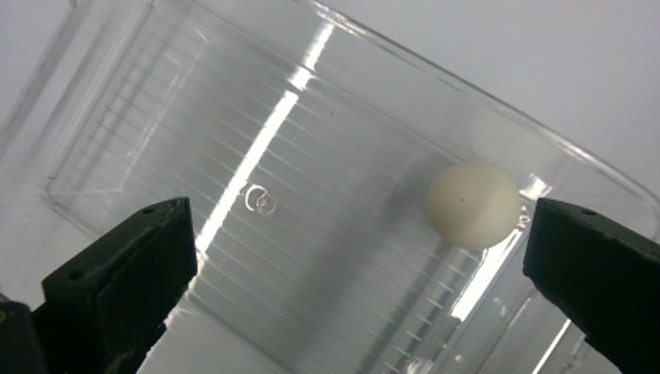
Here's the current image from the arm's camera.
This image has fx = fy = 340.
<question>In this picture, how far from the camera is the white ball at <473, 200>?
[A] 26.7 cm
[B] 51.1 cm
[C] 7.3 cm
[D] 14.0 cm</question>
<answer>[D]</answer>
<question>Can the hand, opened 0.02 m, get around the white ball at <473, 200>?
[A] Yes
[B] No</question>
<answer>[B]</answer>
